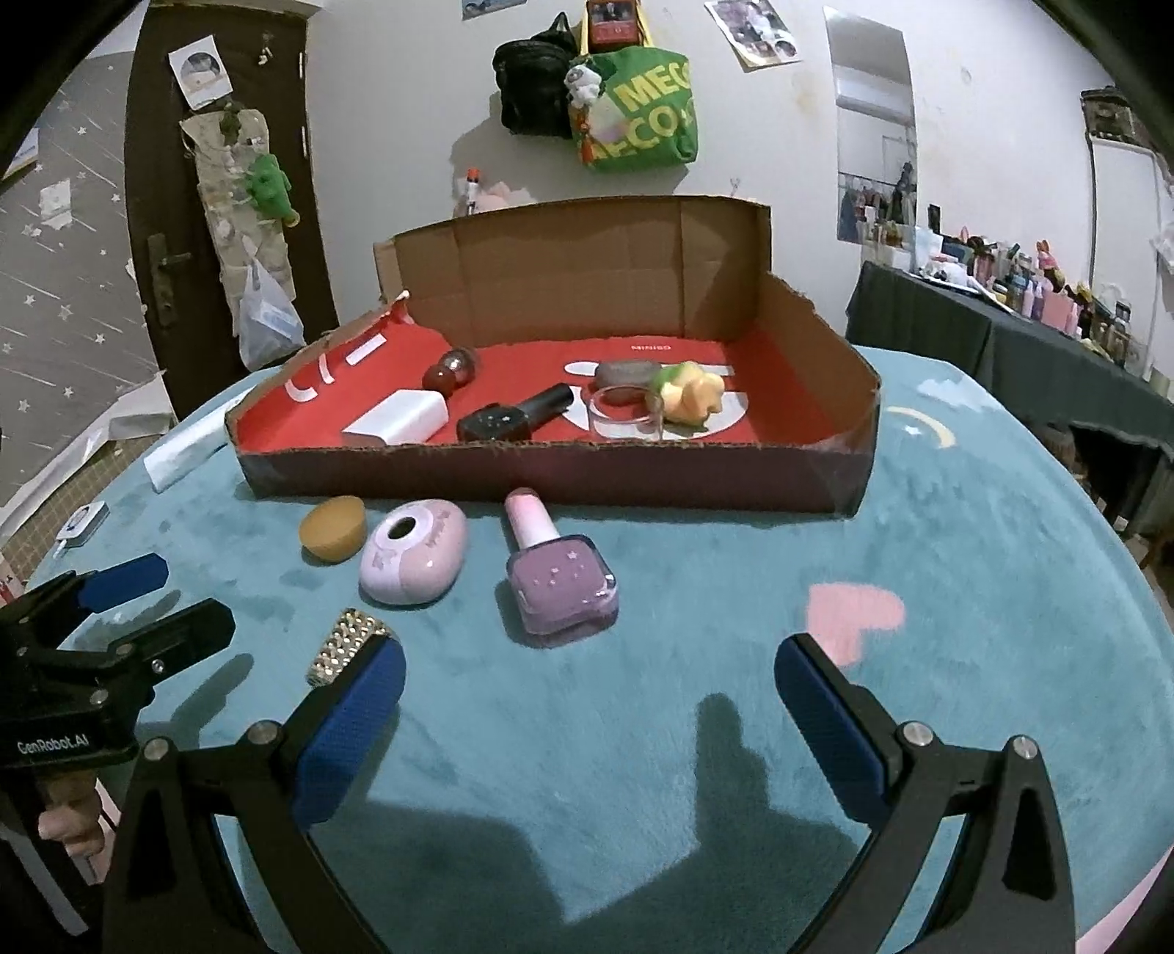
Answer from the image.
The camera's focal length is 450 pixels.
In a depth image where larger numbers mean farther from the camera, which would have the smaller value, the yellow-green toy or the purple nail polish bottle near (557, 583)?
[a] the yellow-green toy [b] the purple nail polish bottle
b

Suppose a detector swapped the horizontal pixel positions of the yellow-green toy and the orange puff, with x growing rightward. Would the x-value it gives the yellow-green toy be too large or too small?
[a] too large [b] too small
b

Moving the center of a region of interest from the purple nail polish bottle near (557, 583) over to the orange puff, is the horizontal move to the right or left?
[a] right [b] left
b

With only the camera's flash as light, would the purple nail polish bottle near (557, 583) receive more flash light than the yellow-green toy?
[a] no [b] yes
b

